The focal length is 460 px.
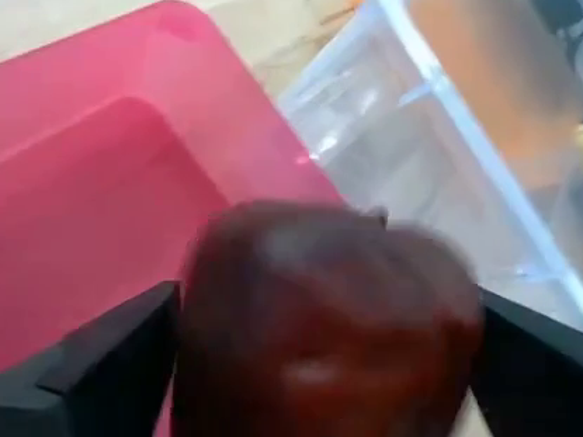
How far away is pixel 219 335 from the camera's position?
78 millimetres

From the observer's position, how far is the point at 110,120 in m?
0.245

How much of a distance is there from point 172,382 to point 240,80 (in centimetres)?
16.6

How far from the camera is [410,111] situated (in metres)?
0.175

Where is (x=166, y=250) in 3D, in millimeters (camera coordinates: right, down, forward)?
(-67, 17, 243)

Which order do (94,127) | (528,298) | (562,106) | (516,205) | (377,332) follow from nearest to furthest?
(377,332) < (516,205) < (528,298) < (94,127) < (562,106)

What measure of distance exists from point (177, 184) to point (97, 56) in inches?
3.16

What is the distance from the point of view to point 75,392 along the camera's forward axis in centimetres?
6.0

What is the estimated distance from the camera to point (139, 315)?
8.4 cm

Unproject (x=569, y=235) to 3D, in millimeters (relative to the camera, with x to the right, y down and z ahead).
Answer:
(155, 9, 257)

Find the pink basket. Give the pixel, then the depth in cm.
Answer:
[10,222], 20.3 cm

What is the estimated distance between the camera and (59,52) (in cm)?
17.9

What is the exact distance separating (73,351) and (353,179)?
6.80 inches

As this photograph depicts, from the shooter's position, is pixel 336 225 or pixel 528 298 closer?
pixel 336 225

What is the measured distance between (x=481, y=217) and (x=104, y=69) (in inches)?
7.27

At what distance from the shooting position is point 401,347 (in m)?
0.074

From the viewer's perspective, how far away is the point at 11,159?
211mm

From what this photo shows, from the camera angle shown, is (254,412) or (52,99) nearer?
(254,412)
